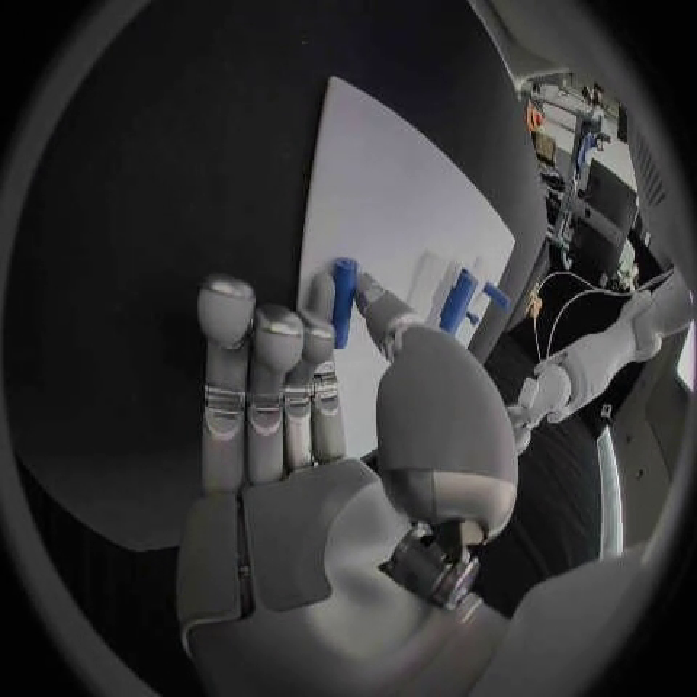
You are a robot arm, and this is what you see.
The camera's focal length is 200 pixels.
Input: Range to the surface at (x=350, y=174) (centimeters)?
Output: 9.3 cm
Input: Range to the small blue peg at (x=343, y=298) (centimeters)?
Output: 11.9 cm
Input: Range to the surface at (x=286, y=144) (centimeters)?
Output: 7.5 cm
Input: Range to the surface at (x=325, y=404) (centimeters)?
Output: 11.0 cm
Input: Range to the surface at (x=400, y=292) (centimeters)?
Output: 16.3 cm
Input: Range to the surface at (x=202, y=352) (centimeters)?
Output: 10.9 cm
